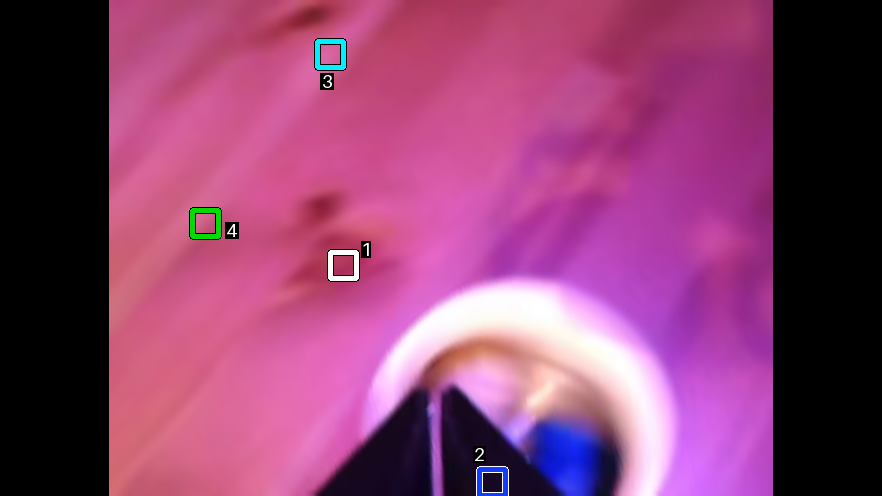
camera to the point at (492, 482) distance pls 99 millimetres
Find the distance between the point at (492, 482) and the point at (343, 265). 262 millimetres
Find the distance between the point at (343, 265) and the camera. 355 millimetres
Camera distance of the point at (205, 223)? 362 millimetres
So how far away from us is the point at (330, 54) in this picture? 399 millimetres
